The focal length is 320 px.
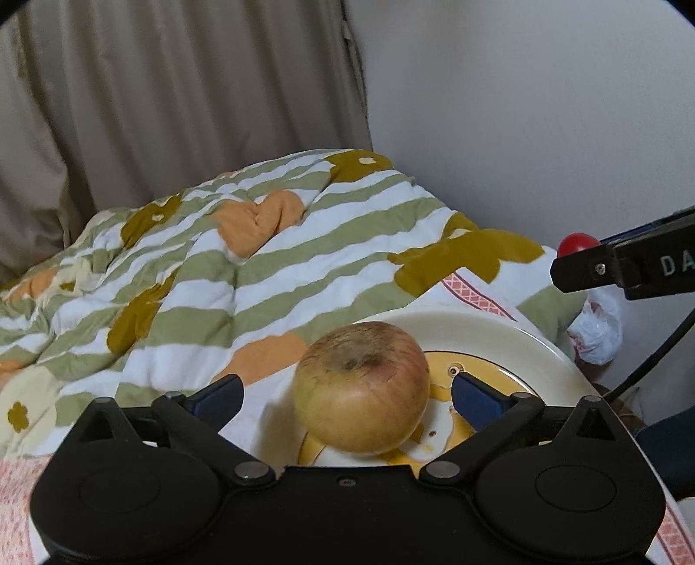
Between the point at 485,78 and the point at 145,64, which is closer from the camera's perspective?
the point at 485,78

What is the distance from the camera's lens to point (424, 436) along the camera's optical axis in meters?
0.18

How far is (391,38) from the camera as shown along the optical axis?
2.381 ft

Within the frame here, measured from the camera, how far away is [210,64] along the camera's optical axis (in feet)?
2.67

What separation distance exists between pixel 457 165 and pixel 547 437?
86.8cm

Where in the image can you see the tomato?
(577, 244)

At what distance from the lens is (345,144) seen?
4.035ft

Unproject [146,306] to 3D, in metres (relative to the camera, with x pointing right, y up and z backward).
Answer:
(-0.386, -0.007, -0.537)

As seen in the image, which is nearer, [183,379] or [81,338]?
[183,379]

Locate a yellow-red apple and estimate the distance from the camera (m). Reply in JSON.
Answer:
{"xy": [361, 388], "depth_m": 0.141}

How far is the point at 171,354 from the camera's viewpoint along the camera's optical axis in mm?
434

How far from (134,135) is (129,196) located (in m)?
0.24

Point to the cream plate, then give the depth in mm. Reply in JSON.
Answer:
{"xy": [512, 335], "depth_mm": 192}

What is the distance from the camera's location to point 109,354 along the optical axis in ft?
1.60

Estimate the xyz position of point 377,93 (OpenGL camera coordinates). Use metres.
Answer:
(0.101, 0.717, -0.941)

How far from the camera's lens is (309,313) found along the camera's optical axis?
0.47 metres

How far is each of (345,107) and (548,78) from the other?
2.702 feet

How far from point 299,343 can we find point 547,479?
0.39 meters

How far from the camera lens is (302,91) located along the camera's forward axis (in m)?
1.05

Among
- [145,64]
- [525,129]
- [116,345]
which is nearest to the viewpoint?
[116,345]
